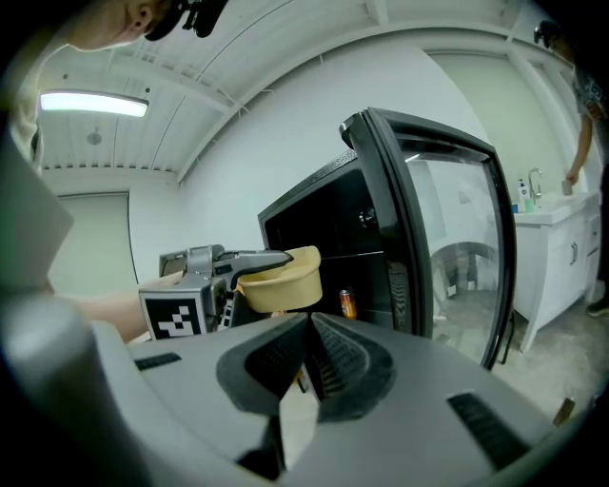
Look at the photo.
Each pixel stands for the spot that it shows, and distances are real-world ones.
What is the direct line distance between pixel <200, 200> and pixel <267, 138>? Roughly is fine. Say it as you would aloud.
one hundred fifty-two centimetres

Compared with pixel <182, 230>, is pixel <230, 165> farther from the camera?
no

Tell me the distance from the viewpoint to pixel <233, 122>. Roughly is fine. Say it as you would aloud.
one hundred forty-six centimetres

